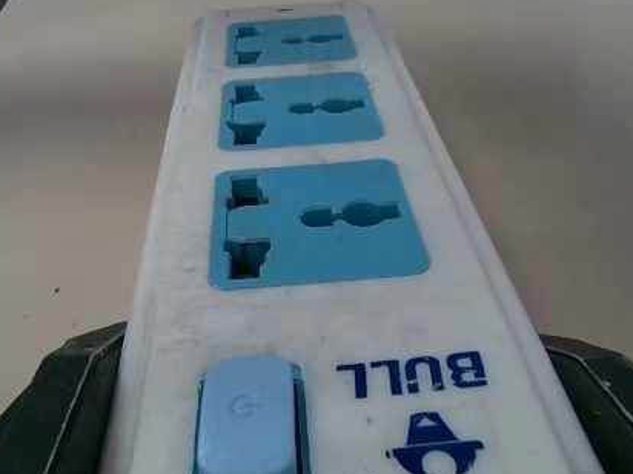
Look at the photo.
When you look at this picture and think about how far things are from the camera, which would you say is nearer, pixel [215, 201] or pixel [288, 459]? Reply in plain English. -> Of pixel [288, 459] and pixel [215, 201], the one nearer the lens is pixel [288, 459].
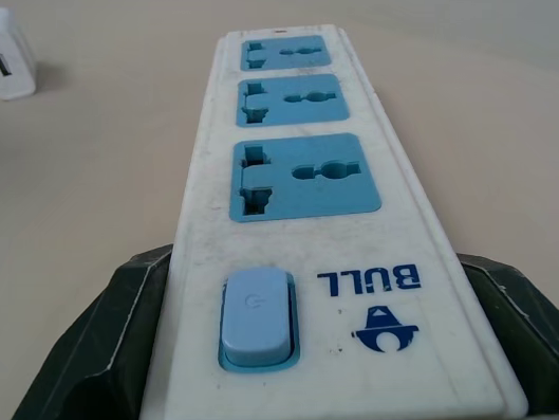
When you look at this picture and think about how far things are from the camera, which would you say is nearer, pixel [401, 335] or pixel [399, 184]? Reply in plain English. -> Of pixel [399, 184] and pixel [401, 335], the one nearer the lens is pixel [401, 335].
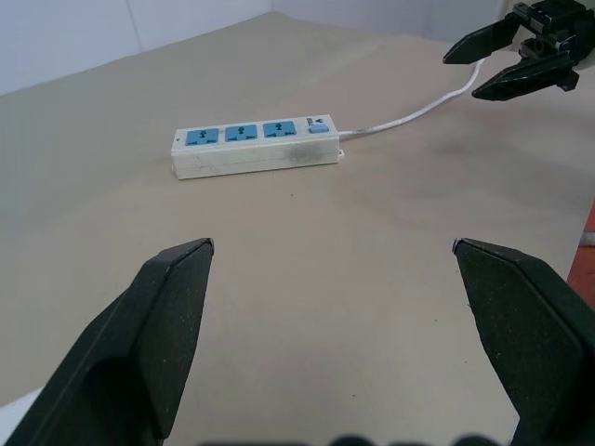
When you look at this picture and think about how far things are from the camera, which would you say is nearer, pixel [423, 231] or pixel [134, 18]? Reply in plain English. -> Of pixel [134, 18] and pixel [423, 231], the one nearer the lens is pixel [423, 231].
